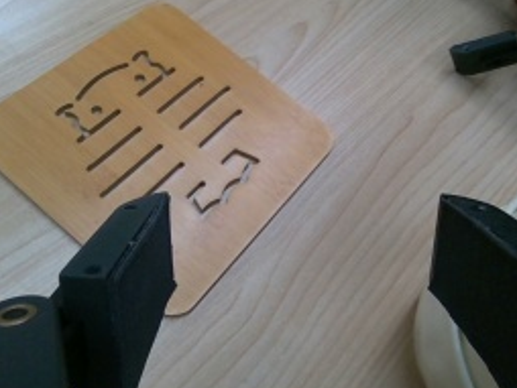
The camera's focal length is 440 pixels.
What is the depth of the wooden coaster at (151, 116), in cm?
23.8
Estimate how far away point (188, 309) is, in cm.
19.9
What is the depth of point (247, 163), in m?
0.24
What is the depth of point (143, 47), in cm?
25.3
